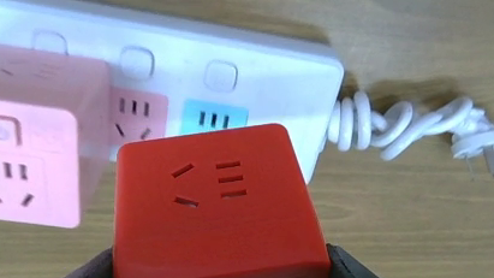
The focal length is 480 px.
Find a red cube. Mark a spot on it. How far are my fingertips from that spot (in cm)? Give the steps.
Where the fingertips would meet: at (224, 257), depth ~ 14.9 cm
Red cube: at (215, 247), depth ~ 12.9 cm
Ahead = object depth - fingertip depth = 12.9 - 14.9 = -2.0 cm
Right of the fingertips ~ -0.2 cm
Down from the fingertips ~ -0.5 cm
Straight-line distance = sqrt(ahead**2 + right**2 + down**2) = sqrt((-2.0)**2 + (-0.2)**2 + (-0.5)**2) = 2.1 cm
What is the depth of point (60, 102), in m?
0.190
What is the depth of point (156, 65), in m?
0.237
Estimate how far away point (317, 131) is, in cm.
26.0
